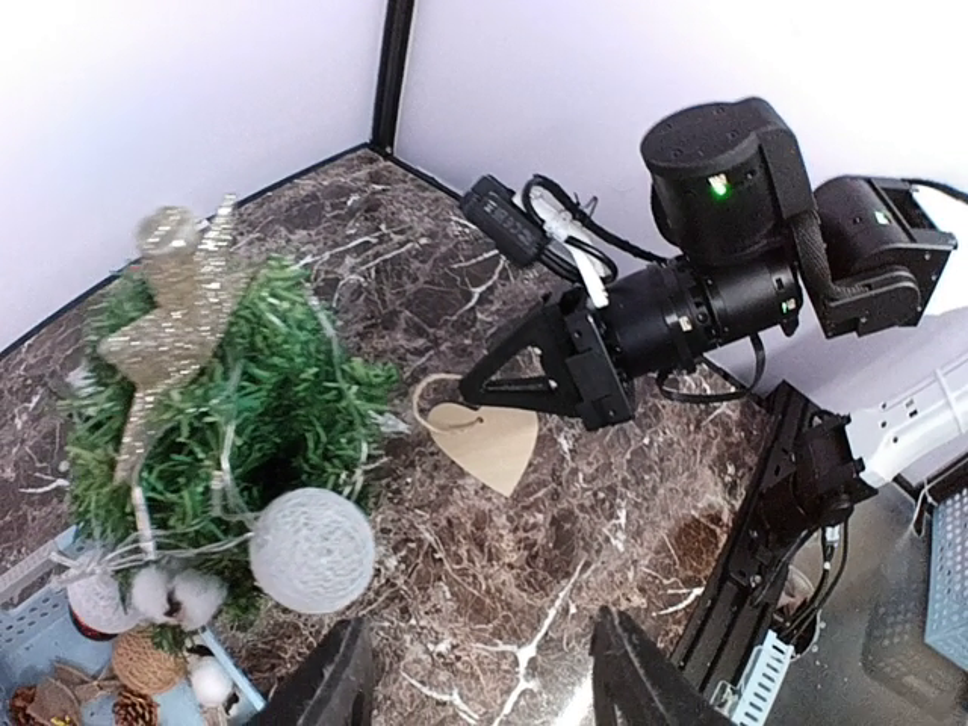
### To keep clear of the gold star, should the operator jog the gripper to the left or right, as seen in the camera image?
Right

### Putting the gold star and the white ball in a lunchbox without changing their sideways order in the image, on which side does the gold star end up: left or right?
Left

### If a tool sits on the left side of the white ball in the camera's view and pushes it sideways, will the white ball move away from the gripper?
No

